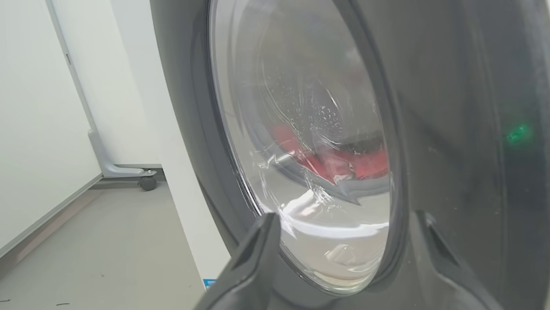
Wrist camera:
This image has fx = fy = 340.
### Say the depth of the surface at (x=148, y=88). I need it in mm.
471 mm.

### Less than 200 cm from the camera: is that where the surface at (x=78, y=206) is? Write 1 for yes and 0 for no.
1

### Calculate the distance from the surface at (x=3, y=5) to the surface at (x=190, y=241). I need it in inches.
28.2 in.

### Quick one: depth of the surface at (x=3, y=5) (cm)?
83.9 cm.

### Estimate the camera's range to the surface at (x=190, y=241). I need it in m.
0.572 m.

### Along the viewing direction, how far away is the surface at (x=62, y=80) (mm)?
1007 mm.

